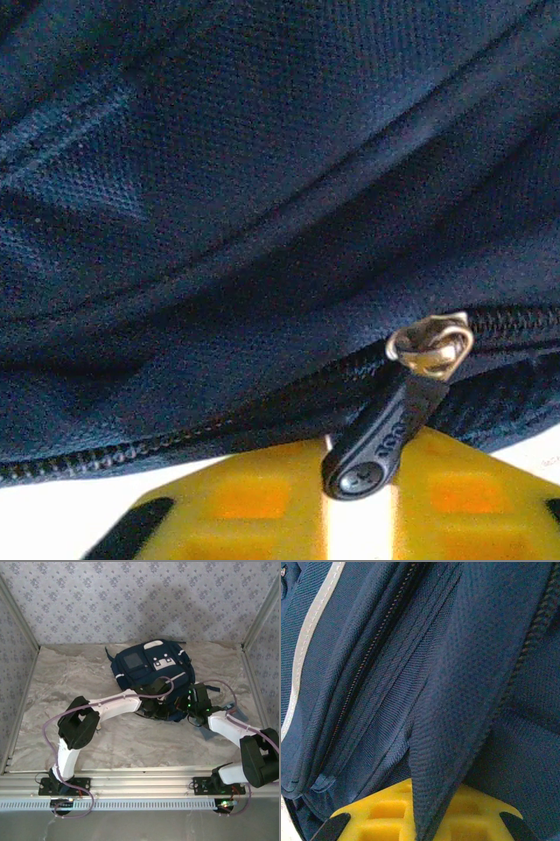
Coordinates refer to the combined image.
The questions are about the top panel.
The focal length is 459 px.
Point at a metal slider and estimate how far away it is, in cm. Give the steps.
Position in the image: (429, 344)
Edge pixels: (399, 361), (473, 337)
Span in the image = √((473 − 399)² + (361 − 337)²) = 78 px
Actual span ≈ 1.4 cm
Distance = focal length × actual span / span in the image = 459 × 1.4 / 78 = 8.2 cm
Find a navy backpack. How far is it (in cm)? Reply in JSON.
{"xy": [265, 175], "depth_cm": 6.8}
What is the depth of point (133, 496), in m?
0.13
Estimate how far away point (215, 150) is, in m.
0.07
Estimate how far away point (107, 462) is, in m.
0.08
